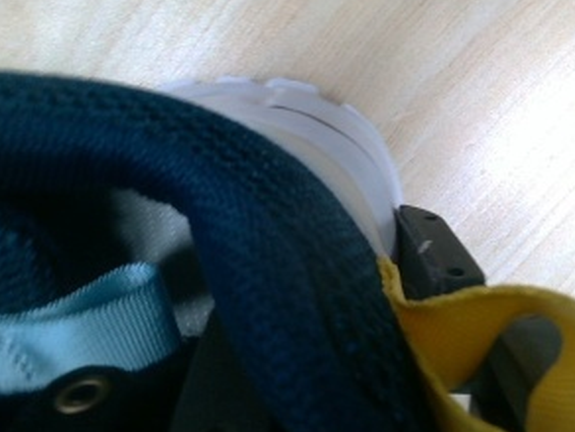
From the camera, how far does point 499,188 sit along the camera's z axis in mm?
137

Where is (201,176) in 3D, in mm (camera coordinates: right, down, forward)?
(-14, -7, 72)

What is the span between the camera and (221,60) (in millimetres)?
122

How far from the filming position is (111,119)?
0.073 meters

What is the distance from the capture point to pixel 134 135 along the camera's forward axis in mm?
73

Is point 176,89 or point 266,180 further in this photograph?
point 176,89

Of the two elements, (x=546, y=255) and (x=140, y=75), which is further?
(x=546, y=255)

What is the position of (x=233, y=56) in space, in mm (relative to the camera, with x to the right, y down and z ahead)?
(-15, -46, 123)

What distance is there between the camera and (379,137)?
0.129 metres

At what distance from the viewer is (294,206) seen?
0.070 meters

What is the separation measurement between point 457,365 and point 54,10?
129mm

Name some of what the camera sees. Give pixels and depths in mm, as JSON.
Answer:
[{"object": "navy collar", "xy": [274, 275], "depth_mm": 65}]

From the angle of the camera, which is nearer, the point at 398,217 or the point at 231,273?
the point at 231,273

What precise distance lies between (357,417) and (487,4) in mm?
125

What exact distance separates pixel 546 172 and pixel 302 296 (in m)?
0.115

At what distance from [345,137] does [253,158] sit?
4.3cm

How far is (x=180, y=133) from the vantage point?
7.3cm

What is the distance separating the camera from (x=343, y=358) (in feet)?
0.199
